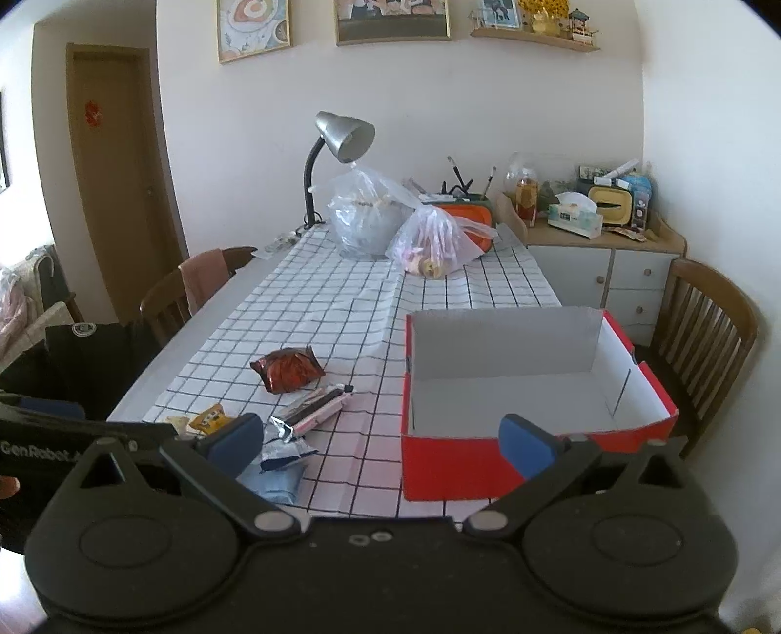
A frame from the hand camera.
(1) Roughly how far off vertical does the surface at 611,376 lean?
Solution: 2°
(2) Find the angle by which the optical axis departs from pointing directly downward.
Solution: 60°
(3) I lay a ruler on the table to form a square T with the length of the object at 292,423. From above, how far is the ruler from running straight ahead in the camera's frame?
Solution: 54°
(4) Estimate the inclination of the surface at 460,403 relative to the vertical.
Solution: 89°
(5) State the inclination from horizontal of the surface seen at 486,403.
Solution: 0°
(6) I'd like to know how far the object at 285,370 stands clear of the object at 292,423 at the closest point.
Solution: 26 mm
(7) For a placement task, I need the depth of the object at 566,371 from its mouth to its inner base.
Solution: 104 mm
